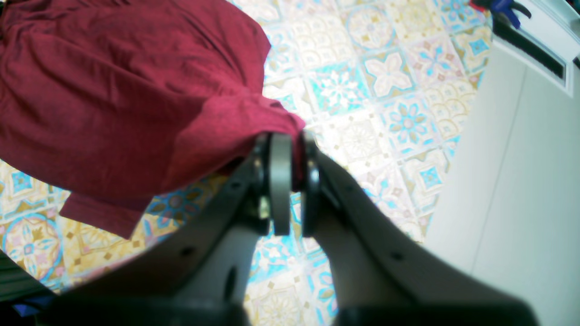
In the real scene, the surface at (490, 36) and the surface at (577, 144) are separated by 24.4cm, point to point.
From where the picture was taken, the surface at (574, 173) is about 41.5cm away.
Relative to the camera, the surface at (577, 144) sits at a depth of 43.0cm.
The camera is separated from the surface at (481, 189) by 38.3cm.
